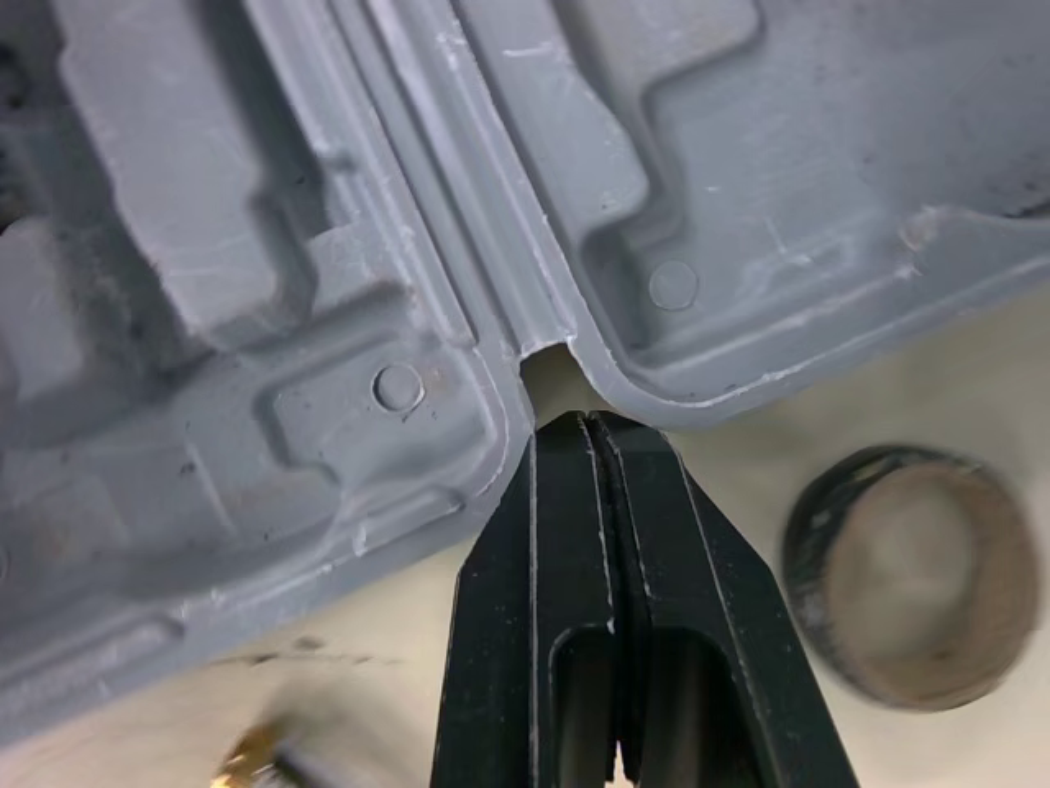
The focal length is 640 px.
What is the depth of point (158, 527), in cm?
10.2
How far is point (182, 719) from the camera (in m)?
0.101
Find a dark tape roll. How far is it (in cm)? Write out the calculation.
Position in the image: (968, 660)
Endpoints: (910, 447), (910, 708)
Span in the image = 708 - 447 = 261 px
Real span ≈ 4.4 cm
Depth = focal length · real span / span in the image = 640 · 4.4 / 261 = 10.8 cm
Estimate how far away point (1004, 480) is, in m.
0.110
